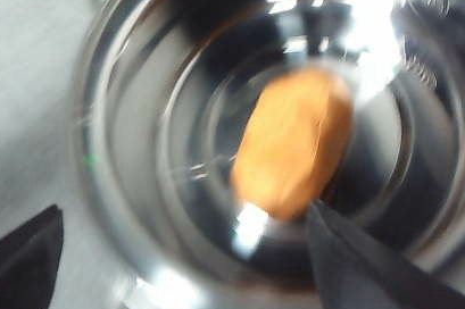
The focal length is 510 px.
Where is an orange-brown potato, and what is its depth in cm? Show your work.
Position in the image: (299, 127)
Endpoints: (265, 209), (325, 69)
Apparent size = sqrt((325 - 265)**2 + (209 - 69)**2) = 152 px
True size ~ 8.7 cm
Distance from the camera = focal length * true size / apparent size = 510 * 8.7 / 152 = 29.2 cm
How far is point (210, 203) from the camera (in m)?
0.343
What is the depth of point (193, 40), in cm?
36.8
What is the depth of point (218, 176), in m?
0.353
